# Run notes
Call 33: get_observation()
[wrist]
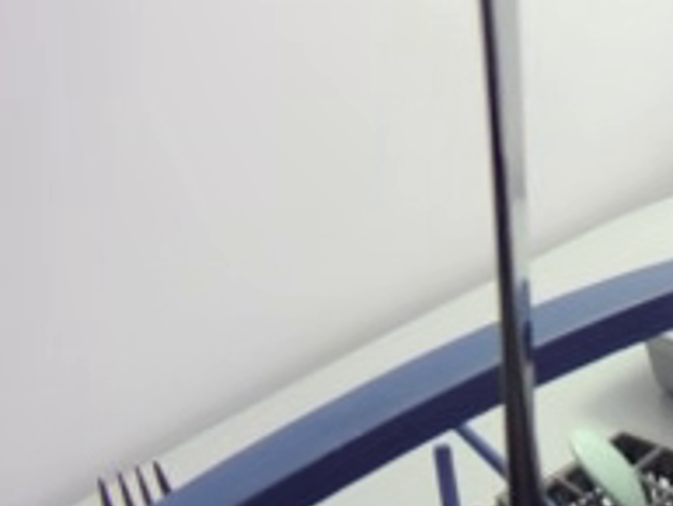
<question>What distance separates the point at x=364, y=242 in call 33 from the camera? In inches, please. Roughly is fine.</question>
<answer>28</answer>
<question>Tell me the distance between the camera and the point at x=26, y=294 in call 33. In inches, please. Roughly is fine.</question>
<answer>24</answer>
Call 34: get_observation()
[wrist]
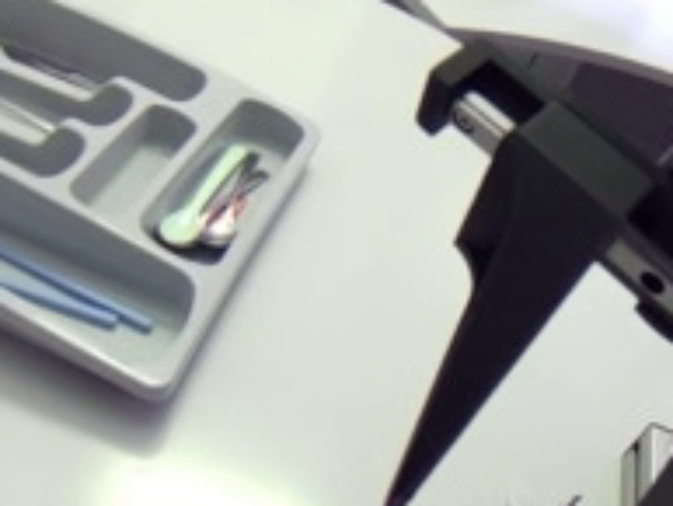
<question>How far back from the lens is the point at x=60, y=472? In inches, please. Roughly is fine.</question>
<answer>15</answer>
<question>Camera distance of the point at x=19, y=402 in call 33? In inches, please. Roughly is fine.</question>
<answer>24</answer>
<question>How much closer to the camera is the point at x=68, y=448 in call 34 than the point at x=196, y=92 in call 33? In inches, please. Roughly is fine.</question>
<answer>9</answer>
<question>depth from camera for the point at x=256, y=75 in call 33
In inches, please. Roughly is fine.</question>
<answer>25</answer>
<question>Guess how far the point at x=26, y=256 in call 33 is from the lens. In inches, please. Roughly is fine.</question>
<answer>23</answer>
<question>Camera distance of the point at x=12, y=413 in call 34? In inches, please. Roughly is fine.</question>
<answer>16</answer>
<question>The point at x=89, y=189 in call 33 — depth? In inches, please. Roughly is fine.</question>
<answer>24</answer>
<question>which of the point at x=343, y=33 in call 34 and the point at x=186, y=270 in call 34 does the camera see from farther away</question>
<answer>point at x=343, y=33 in call 34</answer>
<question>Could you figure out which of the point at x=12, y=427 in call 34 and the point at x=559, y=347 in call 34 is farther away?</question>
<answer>point at x=559, y=347 in call 34</answer>
